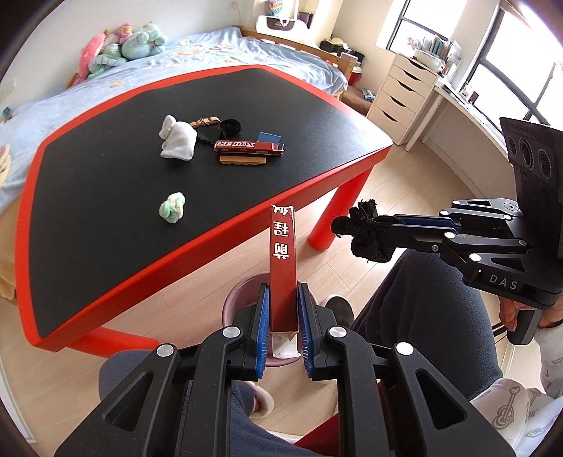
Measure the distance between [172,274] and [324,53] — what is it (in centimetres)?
123.7

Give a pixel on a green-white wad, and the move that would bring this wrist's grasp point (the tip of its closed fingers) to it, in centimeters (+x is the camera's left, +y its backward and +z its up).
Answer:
(172, 207), offset (11.1, -6.2, 6.6)

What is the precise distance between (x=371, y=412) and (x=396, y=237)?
12.6 cm

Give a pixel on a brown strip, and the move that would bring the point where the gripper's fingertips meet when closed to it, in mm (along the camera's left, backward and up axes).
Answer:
(242, 160), offset (54, -133, 136)

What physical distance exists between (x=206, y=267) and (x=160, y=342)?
288mm

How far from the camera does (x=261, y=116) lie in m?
0.338

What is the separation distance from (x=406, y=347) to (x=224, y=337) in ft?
0.228

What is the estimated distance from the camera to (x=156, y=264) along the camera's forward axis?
179mm

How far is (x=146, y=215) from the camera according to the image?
201mm

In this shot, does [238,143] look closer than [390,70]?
Yes

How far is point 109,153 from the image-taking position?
23.6cm

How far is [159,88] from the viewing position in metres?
0.362

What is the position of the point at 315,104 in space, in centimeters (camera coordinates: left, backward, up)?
(-7.0, -41.1, 29.8)

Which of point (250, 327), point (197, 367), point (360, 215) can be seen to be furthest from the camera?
point (360, 215)

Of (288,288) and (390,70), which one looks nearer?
(288,288)

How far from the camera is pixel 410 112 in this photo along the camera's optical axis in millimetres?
1155

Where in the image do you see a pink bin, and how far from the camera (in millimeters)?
(233, 298), 452 millimeters

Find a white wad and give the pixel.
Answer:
(177, 140)

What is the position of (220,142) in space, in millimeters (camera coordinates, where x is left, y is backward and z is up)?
(85, -257, 126)

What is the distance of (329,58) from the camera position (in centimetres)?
82.4

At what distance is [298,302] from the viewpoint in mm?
112
